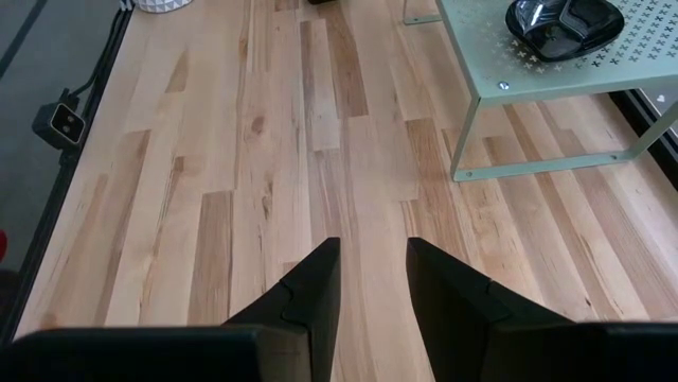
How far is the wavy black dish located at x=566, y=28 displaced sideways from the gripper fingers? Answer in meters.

0.175 m to the right.

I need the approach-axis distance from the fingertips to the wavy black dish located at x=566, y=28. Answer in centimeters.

Roughly 22.2 cm.

